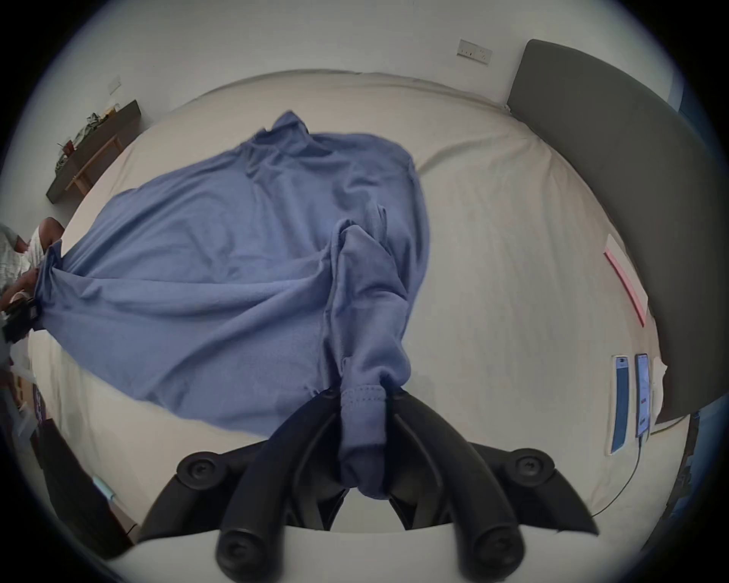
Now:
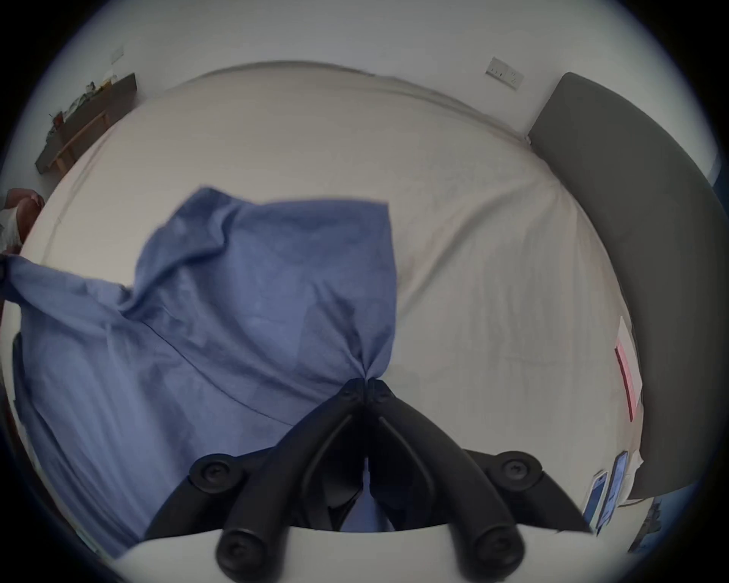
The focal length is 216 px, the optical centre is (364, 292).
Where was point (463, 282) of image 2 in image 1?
[442, 182]
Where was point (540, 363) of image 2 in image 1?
[515, 230]
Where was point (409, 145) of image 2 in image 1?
[397, 119]
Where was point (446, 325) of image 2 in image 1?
[434, 199]
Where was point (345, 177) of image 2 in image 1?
hidden
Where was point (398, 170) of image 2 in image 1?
[392, 133]
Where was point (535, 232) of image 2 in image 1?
[502, 163]
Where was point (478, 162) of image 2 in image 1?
[453, 125]
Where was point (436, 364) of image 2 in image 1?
[431, 216]
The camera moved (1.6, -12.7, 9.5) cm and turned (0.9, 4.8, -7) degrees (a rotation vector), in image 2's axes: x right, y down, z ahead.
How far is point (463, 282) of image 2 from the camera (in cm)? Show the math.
Same point in image 1: (442, 182)
Lens distortion: too large to triangulate
Depth by eye ≈ 18.0 cm
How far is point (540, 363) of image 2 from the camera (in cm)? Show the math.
Same point in image 1: (515, 230)
Lens distortion: too large to triangulate
Depth by eye ≈ 16.3 cm
